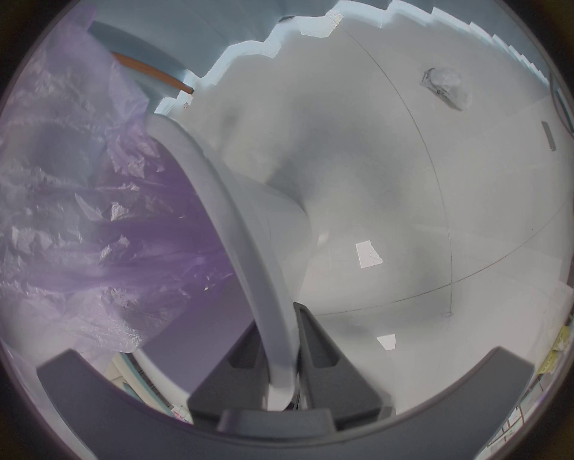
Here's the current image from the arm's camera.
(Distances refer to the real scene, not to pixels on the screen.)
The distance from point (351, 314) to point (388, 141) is 35.7 cm.
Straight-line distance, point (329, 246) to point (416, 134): 28.5 cm.
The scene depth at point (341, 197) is 28.5 cm.
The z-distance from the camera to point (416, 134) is 21.8 cm.
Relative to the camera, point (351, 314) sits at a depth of 30.1 cm.
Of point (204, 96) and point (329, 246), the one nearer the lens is point (329, 246).
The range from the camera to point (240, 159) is 34.2 cm.
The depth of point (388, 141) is 24.0 cm.
